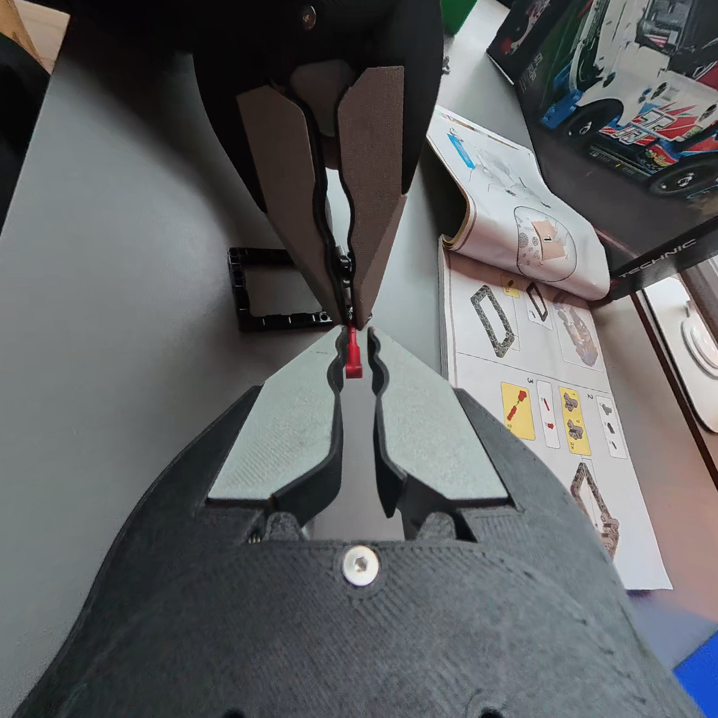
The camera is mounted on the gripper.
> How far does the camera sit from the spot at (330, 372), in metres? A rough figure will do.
That's 0.10 m.
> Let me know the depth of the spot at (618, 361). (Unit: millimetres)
325 mm from the camera.
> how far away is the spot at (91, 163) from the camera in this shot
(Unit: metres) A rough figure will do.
The camera is 0.18 m from the spot at (91, 163).
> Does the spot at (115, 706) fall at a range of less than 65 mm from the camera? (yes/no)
Yes
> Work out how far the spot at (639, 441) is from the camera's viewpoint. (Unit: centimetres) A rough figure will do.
29 cm, roughly.
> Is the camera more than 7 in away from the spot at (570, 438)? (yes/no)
Yes
